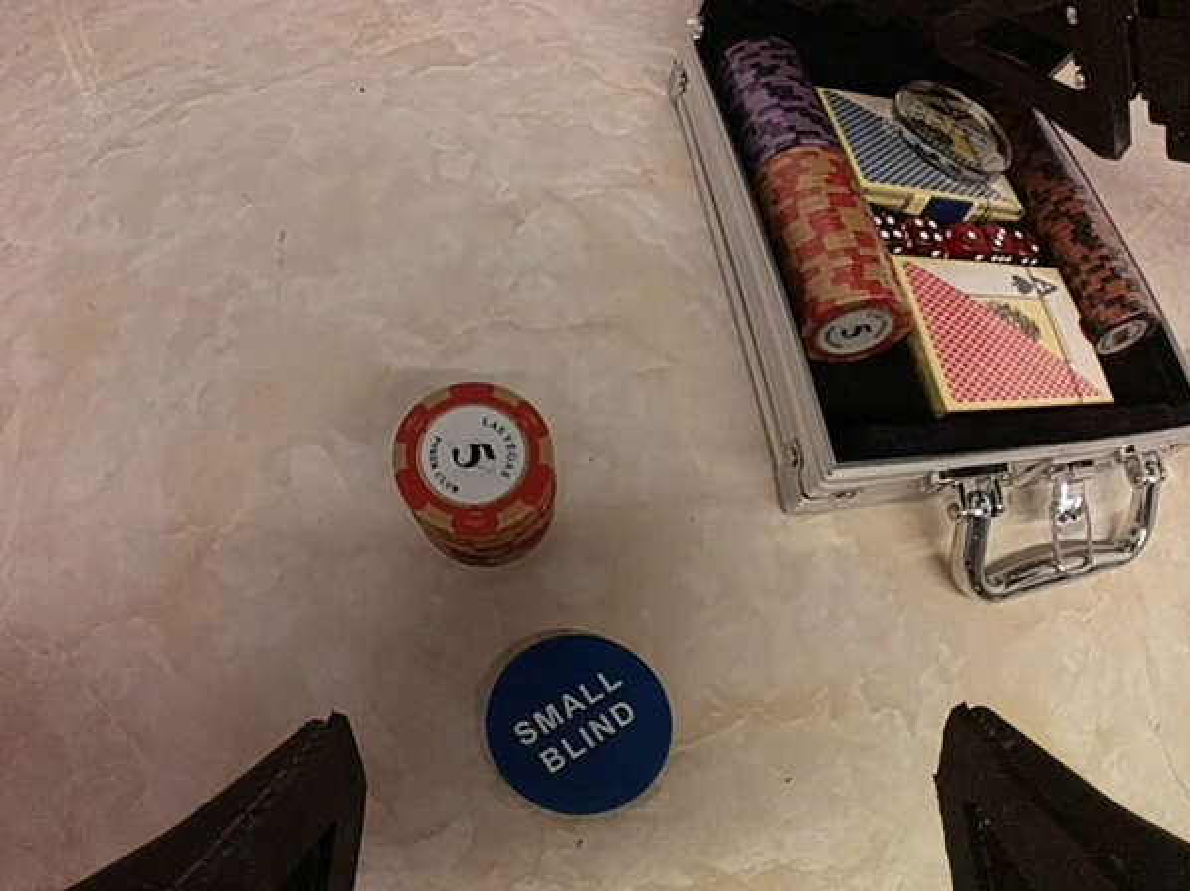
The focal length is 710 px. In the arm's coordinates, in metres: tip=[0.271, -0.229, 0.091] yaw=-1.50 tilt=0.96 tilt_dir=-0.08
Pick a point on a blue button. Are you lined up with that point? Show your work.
Blue button: pixel (578, 707)
Where the gripper would land, going straight down: (578, 762)
Gap right in the picture ≈ 0.000 m
Gap up in the picture ≈ 0.015 m
Picture right, in the arm's axes = (cos(yaw), sin(yaw)) = (cos(-1.50), sin(-1.50)) = (0.071, -0.997)
Picture up, in the arm's axes = (-sin(yaw), cos(yaw)) = (0.997, 0.071)
Move = gap right * picture right + gap up * picture up = 0.000 * (0.071, -0.997) + 0.015 * (0.997, 0.071) = (0.015, 0.001) m
New position = tip + move = (0.271, -0.229) + (0.015, 0.001) = (0.286, -0.228) m
Distance to move = sqrt(0.015^2 + 0.001^2) = 0.015 m
Lined up (within 0.02 m)? 0.015 < 0.02, so yes
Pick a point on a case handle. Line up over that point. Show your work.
Case handle: pixel (1049, 563)
Where the gripper would land, going straight down: (578, 762)
Gap right in the picture ≈ 0.160 m
Gap up in the picture ≈ 0.052 m
Picture right, in the arm's axes = (cos(yaw), sin(yaw)) = (cos(-1.50), sin(-1.50)) = (0.071, -0.997)
Picture up, in the arm's axes = (-sin(yaw), cos(yaw)) = (0.997, 0.071)
Move = gap right * picture right + gap up * picture up = 0.160 * (0.071, -0.997) + 0.052 * (0.997, 0.071) = (0.063, -0.156) m
New position = tip + move = (0.271, -0.229) + (0.063, -0.156) = (0.334, -0.385) m
Distance to move = sqrt(0.063^2 + (-0.156)^2) = 0.168 m
Already lined up (within 0.02 m)? 0.168 >= 0.02, so no
